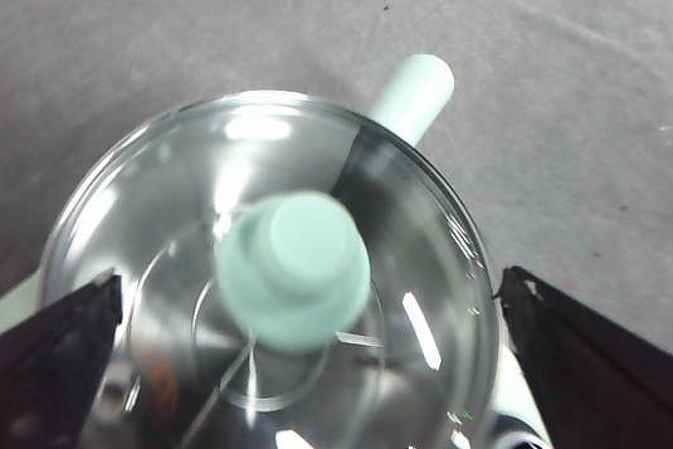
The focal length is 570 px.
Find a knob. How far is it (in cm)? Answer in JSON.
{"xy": [293, 269], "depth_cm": 16.1}
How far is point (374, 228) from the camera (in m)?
0.23
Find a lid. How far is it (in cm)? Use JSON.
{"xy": [267, 277], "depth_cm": 16.7}
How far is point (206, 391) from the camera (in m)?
0.19
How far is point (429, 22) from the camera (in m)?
0.49
